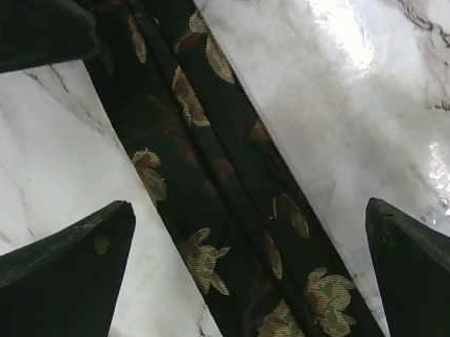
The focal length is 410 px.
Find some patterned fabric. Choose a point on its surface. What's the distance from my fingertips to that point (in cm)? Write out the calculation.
Where the fingertips would meet: at (246, 209), depth ≈ 14.9 cm
Patterned fabric: at (301, 331), depth ≈ 16.7 cm
Ahead = object depth − fingertip depth = 16.7 − 14.9 = 1.8 cm
Right of the fingertips ≈ 2.1 cm
Down from the fingertips ≈ 5.2 cm
Distance = √(ahead² + right² + down²) = √(1.8² + 2.1² + 5.2²) = 5.9 cm
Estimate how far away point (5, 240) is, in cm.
20.4
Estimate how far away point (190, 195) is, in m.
0.17
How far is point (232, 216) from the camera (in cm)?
17.0
